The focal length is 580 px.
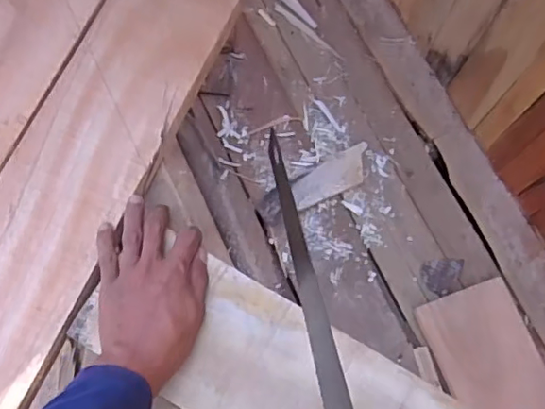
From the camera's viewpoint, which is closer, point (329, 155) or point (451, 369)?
point (451, 369)

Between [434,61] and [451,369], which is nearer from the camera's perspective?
[451,369]

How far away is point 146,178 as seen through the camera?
535 mm

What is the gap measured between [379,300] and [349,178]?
29.3cm

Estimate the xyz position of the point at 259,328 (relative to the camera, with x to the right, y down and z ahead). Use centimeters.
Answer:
(-1.1, 10.4, 48.4)

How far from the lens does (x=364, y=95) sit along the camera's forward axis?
1458 mm

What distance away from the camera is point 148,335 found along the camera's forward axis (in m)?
0.429

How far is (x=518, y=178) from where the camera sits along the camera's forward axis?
4.342 ft

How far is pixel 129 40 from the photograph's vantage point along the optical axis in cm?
57.3

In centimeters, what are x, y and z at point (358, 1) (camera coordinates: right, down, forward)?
(22.5, -53.2, 155.2)

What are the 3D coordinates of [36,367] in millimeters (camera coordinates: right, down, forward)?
(-195, 135, 472)

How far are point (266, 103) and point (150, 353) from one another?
42.06 inches

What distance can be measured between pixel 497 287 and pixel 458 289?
0.259 ft

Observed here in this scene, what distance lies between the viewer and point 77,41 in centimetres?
56.4

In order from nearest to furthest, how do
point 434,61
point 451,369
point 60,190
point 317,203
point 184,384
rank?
point 184,384 → point 60,190 → point 451,369 → point 317,203 → point 434,61

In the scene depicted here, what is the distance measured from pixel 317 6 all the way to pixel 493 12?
0.479 meters

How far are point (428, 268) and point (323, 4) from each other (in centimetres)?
73.6

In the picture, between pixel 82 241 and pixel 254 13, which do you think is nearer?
pixel 82 241

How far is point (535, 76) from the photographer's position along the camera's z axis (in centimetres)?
116.5

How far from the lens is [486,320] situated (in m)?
1.219

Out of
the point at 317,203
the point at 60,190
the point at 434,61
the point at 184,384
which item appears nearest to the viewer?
the point at 184,384

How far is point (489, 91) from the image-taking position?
1313mm

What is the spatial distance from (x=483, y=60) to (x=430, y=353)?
64.5cm
